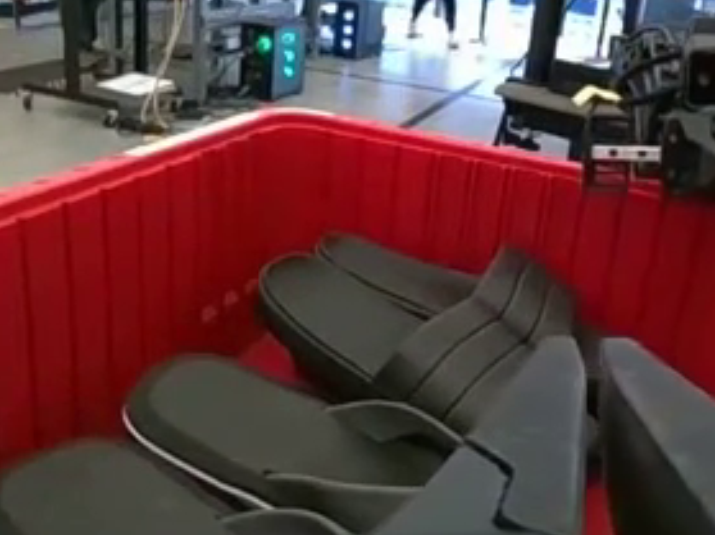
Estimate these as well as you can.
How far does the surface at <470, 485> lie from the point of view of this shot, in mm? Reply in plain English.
Roughly 67 millimeters from the viewpoint.
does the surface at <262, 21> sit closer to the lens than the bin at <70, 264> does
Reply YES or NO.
NO
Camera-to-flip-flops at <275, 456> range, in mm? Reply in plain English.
Approximately 461 millimeters.
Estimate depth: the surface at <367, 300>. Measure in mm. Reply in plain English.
Close to 602 millimeters.
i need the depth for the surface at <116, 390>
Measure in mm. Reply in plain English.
586 millimeters, roughly.
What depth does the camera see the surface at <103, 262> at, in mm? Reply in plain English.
Estimated at 552 millimeters.
